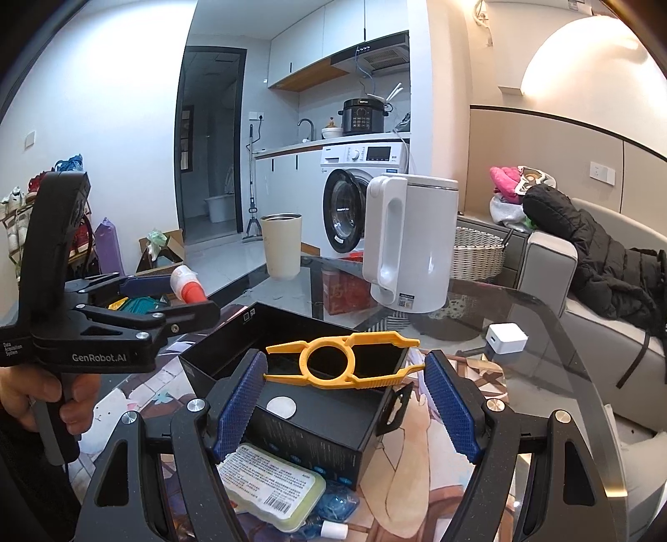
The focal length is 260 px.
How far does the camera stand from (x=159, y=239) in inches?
46.46

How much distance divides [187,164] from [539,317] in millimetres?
4818

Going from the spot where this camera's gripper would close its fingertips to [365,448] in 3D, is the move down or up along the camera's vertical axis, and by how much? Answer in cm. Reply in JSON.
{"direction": "down", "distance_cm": 5.8}

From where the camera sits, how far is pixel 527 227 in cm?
93.4

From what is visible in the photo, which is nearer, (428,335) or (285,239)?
(428,335)

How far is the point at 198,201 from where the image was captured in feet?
12.111

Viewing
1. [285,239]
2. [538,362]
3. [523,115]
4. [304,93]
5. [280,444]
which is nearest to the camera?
[280,444]

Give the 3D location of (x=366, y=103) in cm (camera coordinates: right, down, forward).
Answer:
(12.4, -111.7, 123.8)

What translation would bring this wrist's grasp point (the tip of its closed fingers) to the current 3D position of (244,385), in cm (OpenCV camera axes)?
(-3.7, -0.2, -4.7)

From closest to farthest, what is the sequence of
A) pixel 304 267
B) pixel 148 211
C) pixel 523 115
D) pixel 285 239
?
pixel 285 239 → pixel 304 267 → pixel 523 115 → pixel 148 211

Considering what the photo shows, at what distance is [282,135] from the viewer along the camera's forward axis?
2314mm

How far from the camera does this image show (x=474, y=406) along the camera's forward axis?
6.9 centimetres

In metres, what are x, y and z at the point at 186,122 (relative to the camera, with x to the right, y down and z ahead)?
(-2.703, -2.829, 3.009)

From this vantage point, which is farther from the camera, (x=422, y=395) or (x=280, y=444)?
(x=422, y=395)

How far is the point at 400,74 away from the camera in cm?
139.0

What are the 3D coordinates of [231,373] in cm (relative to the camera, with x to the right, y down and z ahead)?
(-12.5, 9.2, 24.9)

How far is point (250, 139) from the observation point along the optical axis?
2.119m

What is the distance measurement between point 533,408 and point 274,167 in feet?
7.706

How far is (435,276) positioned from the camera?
40.2 centimetres

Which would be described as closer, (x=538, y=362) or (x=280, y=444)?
(x=280, y=444)

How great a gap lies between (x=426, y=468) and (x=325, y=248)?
159.1 cm

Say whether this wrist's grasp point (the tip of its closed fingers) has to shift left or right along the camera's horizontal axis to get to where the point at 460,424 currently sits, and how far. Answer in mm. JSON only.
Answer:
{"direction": "right", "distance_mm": 36}

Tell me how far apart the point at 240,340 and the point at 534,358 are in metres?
0.403

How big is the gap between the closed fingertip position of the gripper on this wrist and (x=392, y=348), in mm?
108

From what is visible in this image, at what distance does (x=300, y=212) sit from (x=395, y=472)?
196.4 cm

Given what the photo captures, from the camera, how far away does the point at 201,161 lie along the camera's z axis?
3.522 meters

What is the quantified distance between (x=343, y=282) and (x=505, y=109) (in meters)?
1.538
